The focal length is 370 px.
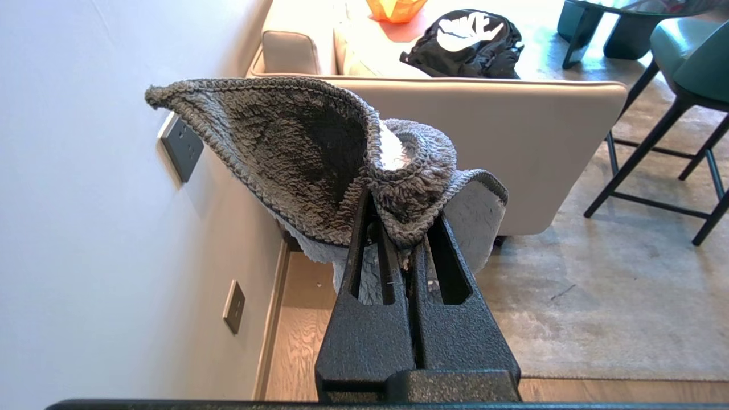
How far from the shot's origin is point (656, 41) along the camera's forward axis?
1.172m

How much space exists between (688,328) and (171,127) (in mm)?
1484

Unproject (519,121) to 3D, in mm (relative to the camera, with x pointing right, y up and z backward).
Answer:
(349, 203, -839)

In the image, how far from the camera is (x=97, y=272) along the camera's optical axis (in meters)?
0.360

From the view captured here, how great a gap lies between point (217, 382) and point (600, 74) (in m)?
2.443

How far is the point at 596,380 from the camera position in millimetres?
1038

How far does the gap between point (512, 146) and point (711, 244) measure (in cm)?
104.3

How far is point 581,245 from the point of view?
1325 mm

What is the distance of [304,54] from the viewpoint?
76.7 cm

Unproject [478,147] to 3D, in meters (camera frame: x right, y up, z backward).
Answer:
(0.273, 0.155, -0.899)

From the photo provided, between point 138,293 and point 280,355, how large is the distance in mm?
708

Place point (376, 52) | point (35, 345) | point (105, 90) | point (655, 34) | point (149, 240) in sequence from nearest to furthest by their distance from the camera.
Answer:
point (35, 345) → point (105, 90) → point (149, 240) → point (376, 52) → point (655, 34)

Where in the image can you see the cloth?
[307,154]

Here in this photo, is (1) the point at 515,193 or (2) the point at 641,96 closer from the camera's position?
(1) the point at 515,193

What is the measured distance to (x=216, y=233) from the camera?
0.663 m

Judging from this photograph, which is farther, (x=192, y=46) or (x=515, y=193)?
(x=515, y=193)

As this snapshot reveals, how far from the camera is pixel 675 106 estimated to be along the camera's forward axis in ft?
3.531

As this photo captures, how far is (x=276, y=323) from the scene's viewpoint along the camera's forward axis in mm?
1103
